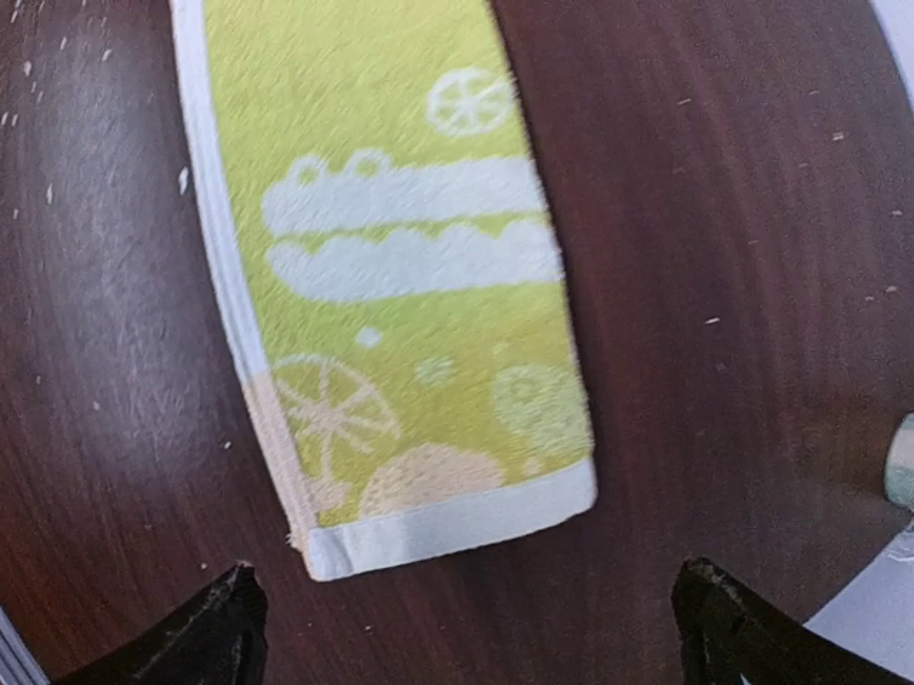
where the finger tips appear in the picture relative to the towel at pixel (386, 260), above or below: below
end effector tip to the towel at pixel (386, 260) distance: 4.6 in
